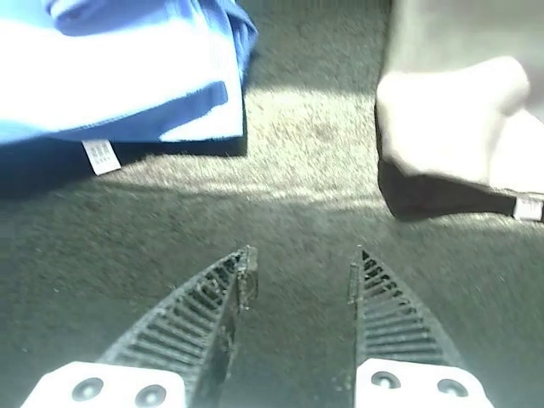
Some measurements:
More than 24 cm between the camera and the spot at (234, 308)?
No
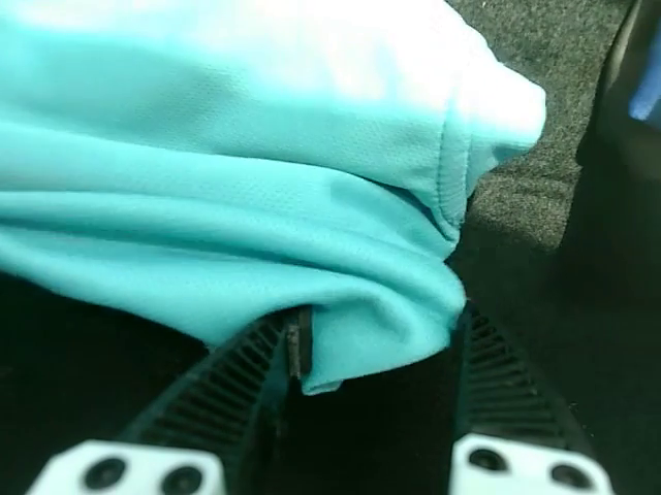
More than 8 cm between the camera and the spot at (157, 338)?
Yes
